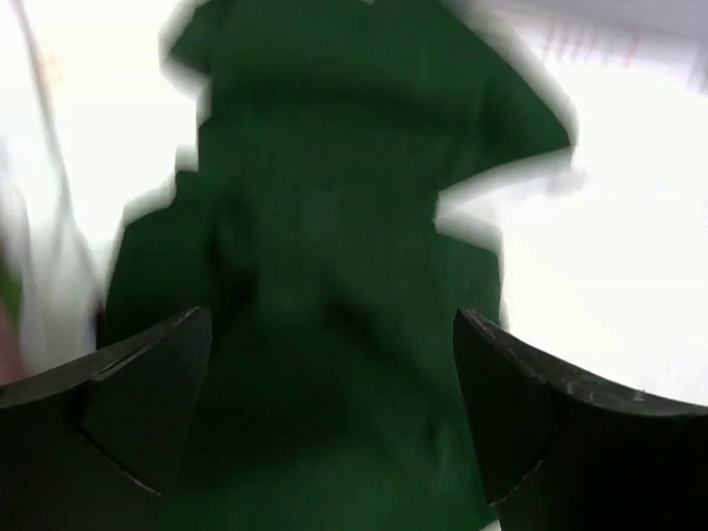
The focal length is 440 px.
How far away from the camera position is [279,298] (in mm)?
210

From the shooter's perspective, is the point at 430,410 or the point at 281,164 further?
the point at 430,410

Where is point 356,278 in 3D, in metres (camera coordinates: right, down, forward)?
(0.006, 0.004, 0.221)

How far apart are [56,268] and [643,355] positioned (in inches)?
14.39

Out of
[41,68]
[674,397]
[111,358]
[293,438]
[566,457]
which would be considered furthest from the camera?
[674,397]

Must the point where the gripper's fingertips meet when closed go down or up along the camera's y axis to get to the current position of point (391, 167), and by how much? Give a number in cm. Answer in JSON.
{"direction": "up", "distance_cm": 7.1}

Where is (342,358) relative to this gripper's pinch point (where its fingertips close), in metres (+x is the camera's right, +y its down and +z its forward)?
(0.004, 0.030, 0.078)

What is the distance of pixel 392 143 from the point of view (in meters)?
0.230

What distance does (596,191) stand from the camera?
285mm

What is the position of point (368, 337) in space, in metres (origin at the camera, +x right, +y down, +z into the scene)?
(0.012, 0.036, 0.229)

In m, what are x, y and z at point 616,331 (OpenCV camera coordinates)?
(0.189, 0.043, 0.300)

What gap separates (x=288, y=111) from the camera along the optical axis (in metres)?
0.211

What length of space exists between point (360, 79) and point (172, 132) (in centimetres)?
9.4

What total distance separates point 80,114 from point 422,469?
24.5cm

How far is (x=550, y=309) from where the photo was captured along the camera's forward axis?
27.8 cm

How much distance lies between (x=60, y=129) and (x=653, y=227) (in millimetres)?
362

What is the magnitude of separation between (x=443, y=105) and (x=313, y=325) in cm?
13.6

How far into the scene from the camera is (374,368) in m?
0.233

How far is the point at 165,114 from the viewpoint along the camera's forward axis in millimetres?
194

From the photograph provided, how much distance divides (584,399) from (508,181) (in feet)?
0.690

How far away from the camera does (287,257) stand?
20.9 cm

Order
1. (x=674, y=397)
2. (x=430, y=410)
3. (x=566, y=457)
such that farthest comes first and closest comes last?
(x=674, y=397) → (x=430, y=410) → (x=566, y=457)

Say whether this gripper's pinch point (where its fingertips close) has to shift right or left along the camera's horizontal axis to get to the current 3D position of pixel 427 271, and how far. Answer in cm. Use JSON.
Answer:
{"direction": "right", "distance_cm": 5.0}

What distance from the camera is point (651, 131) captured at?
299 mm

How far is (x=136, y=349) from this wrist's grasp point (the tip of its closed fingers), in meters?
0.064

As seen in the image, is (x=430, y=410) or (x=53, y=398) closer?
(x=53, y=398)

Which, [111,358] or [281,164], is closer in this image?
[111,358]
